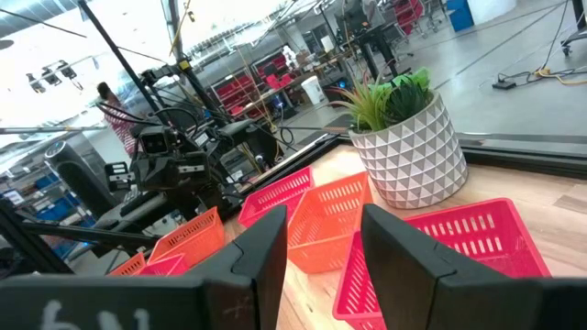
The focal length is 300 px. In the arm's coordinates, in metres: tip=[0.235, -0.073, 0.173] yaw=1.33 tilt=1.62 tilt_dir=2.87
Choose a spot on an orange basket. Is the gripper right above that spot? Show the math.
Orange basket: pixel (325, 224)
Spot straight below the gripper: below the image
Error right in the image: about -0.053 m
Error up in the image: about 0.333 m
Image right, in the arm's axes = (cos(yaw), sin(yaw)) = (cos(1.33), sin(1.33)) = (0.238, 0.971)
Image up, in the arm's axes = (-sin(yaw), cos(yaw)) = (-0.971, 0.238)
Move = error right * image right + error up * image up = -0.053 * (0.238, 0.971) + 0.333 * (-0.971, 0.238) = (-0.336, 0.028) m
Target = tip + move = (0.235, -0.073) + (-0.336, 0.028) = (-0.101, -0.045) m
Length of the move = sqrt((-0.336)^2 + 0.028^2) = 0.337 m
Lined up (within 0.02 m)? 0.337 >= 0.02, so no
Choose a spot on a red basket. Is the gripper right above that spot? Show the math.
Red basket: pixel (480, 228)
Spot straight below the gripper: below the image
Error right in the image: about 0.102 m
Error up in the image: about 0.147 m
Image right, in the arm's axes = (cos(yaw), sin(yaw)) = (cos(1.33), sin(1.33)) = (0.238, 0.971)
Image up, in the arm's axes = (-sin(yaw), cos(yaw)) = (-0.971, 0.238)
Move = error right * image right + error up * image up = 0.102 * (0.238, 0.971) + 0.147 * (-0.971, 0.238) = (-0.118, 0.134) m
Target = tip + move = (0.235, -0.073) + (-0.118, 0.134) = (0.117, 0.061) m
Length of the move = sqrt((-0.118)^2 + 0.134^2) = 0.179 m
Lined up (within 0.02 m)? 0.179 >= 0.02, so no
